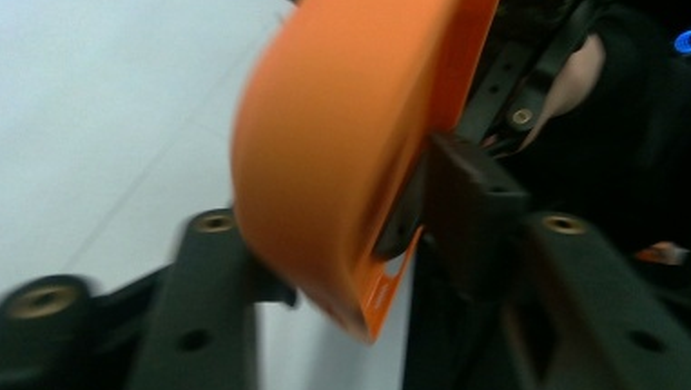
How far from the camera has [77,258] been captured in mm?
204

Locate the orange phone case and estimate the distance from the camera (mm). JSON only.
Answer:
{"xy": [356, 135], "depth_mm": 59}

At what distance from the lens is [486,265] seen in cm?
9.1

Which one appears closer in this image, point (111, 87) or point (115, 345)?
point (115, 345)

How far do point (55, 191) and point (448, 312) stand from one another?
27.0cm

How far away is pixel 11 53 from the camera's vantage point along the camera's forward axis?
25.7 centimetres

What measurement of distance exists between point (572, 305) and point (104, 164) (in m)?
0.26

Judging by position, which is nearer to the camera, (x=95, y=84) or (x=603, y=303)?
(x=603, y=303)

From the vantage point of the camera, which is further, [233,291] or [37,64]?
[37,64]

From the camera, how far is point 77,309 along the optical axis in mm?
63

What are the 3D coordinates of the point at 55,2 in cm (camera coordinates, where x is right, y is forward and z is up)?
(-22.3, 29.9, 14.8)

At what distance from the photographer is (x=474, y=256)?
9.0 cm

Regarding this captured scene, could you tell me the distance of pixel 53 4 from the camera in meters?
0.30

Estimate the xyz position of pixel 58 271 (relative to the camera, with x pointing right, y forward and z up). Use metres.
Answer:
(-0.146, 0.197, -0.039)

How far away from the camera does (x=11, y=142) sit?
0.22 m

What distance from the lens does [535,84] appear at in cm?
14.7

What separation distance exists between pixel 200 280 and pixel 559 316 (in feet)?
0.20

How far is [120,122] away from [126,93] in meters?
0.03
